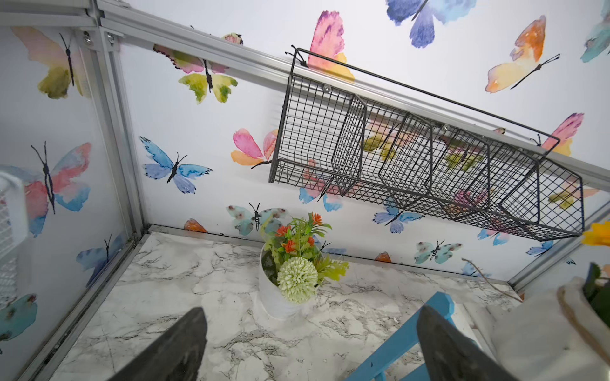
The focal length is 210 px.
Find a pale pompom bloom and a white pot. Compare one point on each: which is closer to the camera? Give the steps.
Pale pompom bloom: pixel (297, 275), depth ~ 32.9 cm
White pot: pixel (280, 308), depth ~ 39.6 cm
Compare the depths: 32.9 < 39.6
Closer: pale pompom bloom
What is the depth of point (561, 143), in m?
0.475
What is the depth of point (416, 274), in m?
0.650
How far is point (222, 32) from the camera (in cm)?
33.7
